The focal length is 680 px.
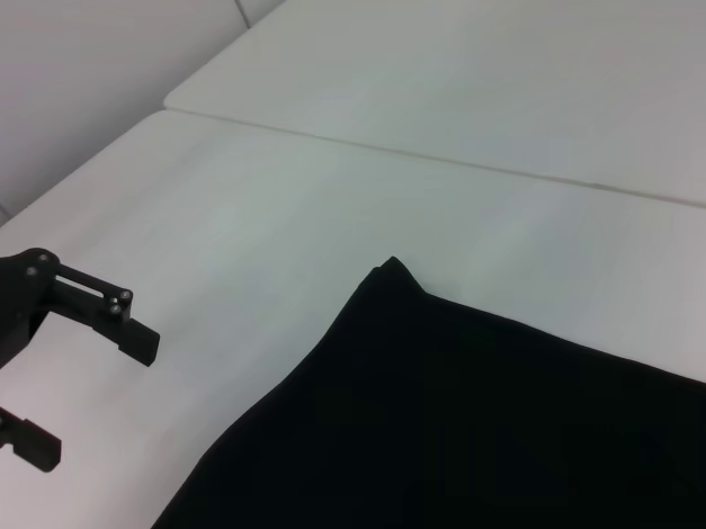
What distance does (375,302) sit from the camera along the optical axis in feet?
1.469

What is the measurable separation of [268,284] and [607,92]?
0.296 m

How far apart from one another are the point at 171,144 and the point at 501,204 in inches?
16.55

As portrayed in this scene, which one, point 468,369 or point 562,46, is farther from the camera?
point 562,46

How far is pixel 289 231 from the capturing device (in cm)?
55.0

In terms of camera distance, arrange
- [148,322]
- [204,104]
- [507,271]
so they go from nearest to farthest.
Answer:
[507,271] → [148,322] → [204,104]

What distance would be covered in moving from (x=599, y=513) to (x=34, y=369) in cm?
42.9

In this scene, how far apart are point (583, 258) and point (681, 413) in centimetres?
11.9

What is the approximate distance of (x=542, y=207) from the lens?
0.460 m

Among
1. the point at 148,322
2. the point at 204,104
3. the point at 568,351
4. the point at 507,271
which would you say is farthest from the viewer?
the point at 204,104

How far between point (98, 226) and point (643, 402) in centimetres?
53.2

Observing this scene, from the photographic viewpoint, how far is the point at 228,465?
0.388m

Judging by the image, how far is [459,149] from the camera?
544 mm

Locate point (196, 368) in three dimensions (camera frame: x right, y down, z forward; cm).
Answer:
(-10.7, 7.2, 47.0)

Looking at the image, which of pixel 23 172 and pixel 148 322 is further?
pixel 23 172

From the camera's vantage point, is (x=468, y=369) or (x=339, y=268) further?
(x=339, y=268)

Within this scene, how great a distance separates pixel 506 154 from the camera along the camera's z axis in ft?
1.695

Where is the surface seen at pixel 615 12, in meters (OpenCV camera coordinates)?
(0.230, -0.221, 0.603)

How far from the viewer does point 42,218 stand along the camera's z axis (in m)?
0.738

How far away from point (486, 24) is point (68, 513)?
0.558 m

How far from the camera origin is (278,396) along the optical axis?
417 millimetres

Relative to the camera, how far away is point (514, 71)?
59.6cm

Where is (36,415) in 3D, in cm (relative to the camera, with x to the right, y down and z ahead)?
(-22.7, 10.9, 49.6)
